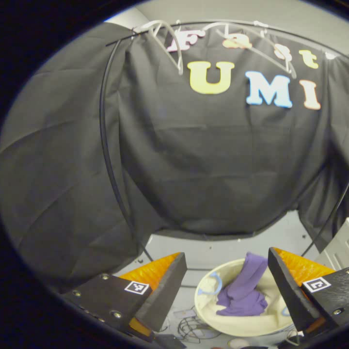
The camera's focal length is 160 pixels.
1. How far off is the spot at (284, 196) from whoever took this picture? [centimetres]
103.4 cm.
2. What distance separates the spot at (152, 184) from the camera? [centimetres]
110.5 cm.
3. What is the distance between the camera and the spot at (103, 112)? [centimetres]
43.1 cm.
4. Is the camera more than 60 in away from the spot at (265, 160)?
No.
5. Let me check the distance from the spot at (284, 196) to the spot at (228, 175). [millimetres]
579 mm.
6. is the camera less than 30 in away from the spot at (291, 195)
No.
